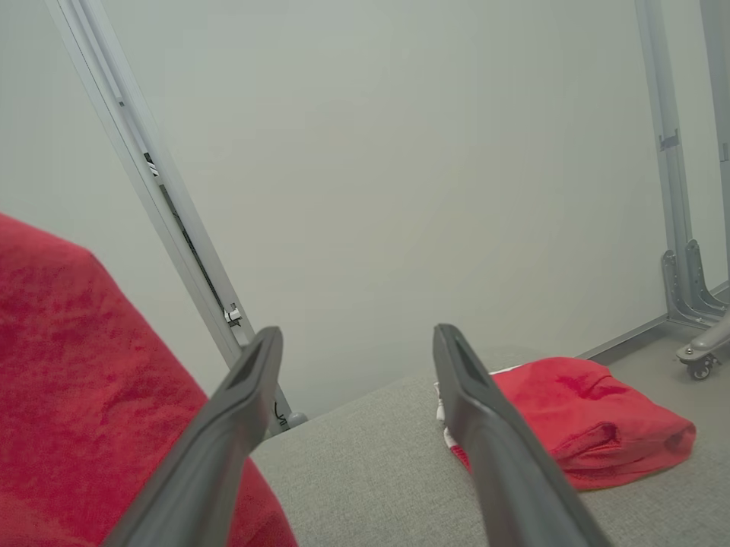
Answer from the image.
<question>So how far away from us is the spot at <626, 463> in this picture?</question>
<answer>approximately 24.4 cm</answer>
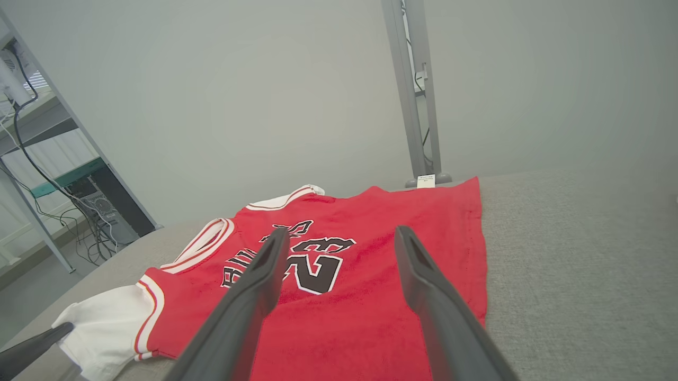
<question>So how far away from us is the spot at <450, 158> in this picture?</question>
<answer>approximately 63.1 cm</answer>
